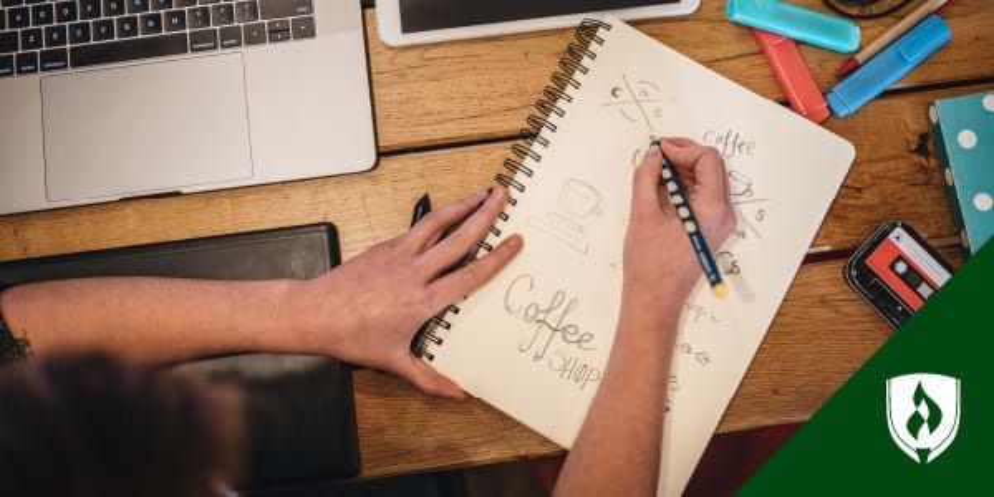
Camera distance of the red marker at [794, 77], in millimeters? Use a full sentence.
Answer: The red marker at [794, 77] is at a depth of 601 millimeters.
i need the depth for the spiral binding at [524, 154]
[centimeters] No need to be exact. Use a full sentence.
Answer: The camera is separated from the spiral binding at [524, 154] by 60 centimeters.
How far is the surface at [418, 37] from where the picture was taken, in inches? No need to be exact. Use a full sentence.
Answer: Seen from the camera, the surface at [418, 37] lies at a depth of 24 inches.
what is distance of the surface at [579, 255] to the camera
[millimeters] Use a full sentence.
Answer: Along the camera's viewing axis, the surface at [579, 255] is 583 millimeters out.
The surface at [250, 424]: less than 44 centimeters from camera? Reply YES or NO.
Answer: NO.
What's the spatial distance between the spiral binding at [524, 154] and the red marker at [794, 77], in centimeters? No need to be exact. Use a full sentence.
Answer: The distance separating the spiral binding at [524, 154] and the red marker at [794, 77] is roughly 20 centimeters.
